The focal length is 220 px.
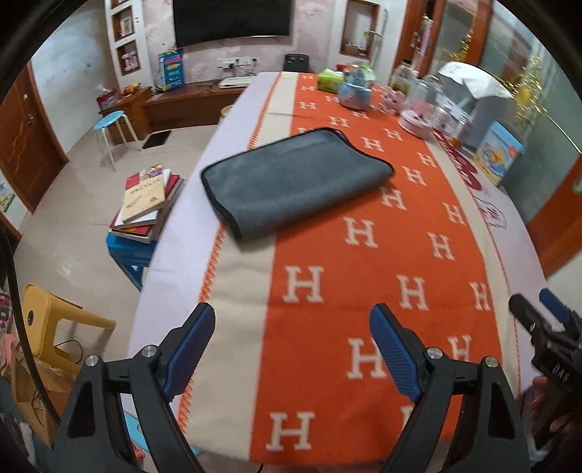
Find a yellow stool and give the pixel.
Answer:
(62, 317)

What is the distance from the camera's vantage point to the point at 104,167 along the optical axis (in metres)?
1.542

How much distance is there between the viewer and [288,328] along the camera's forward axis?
0.779 ft

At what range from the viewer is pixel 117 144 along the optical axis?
68.98 inches

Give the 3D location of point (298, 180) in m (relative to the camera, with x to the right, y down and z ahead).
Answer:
(0.015, -0.103, 0.343)

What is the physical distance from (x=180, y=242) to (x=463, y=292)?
0.431 m

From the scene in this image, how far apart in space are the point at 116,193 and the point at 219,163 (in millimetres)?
1619

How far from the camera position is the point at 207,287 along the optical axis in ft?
0.843

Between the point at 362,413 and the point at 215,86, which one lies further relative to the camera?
the point at 215,86

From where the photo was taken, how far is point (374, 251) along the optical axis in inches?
11.70

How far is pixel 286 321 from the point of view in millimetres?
241

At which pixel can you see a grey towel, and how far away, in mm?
(295, 178), 346 mm

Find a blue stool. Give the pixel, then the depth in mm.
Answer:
(128, 252), 594 mm

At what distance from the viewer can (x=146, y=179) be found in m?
0.612

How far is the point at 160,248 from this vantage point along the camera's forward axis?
28.3cm

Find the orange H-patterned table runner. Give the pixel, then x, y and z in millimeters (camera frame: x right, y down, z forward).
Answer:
[364, 262], at (100, 22, 288)

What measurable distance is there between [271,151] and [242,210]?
6.51 inches

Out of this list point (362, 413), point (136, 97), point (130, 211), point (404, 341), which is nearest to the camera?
point (404, 341)

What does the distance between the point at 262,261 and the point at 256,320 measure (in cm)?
7.5

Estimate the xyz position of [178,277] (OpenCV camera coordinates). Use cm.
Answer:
(-14.2, 4.0, 26.1)

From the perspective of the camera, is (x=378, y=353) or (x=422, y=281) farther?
(x=422, y=281)
